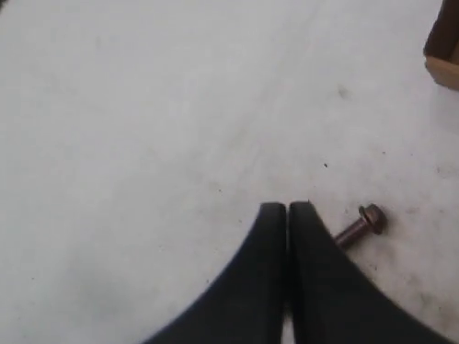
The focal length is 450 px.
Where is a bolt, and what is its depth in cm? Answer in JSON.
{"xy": [372, 222], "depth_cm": 28.4}
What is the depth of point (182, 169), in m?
0.374
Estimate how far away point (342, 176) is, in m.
0.315
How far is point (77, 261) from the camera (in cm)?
38.7
